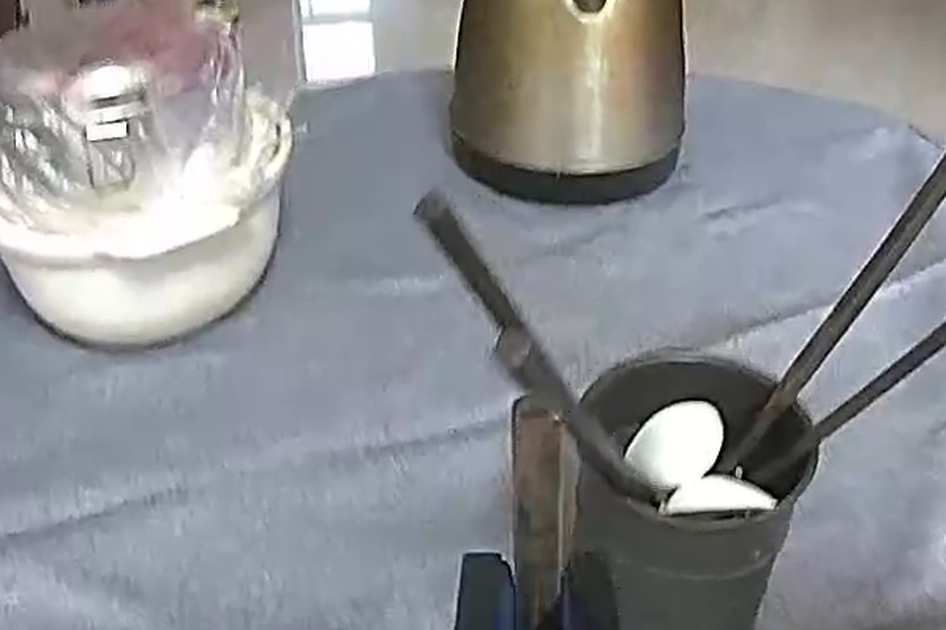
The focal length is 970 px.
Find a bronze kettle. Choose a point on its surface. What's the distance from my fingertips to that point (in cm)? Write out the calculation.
Where the fingertips would meet: at (511, 585), depth ≈ 13.1 cm
Bronze kettle: at (567, 78), depth ≈ 57.4 cm
Ahead = object depth - fingertip depth = 57.4 - 13.1 = 44.3 cm
Right of the fingertips ≈ 3.3 cm
Down from the fingertips ≈ -18.9 cm
Distance = √(ahead² + right² + down²) = √(44.3² + 3.3² + (-18.9)²) = 48.3 cm
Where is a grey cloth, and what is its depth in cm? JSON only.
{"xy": [111, 591], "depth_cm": 37.4}
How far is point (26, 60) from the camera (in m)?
0.430
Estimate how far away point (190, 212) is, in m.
0.456
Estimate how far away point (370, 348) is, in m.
0.508
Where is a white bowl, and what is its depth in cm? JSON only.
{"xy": [103, 299], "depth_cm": 46.7}
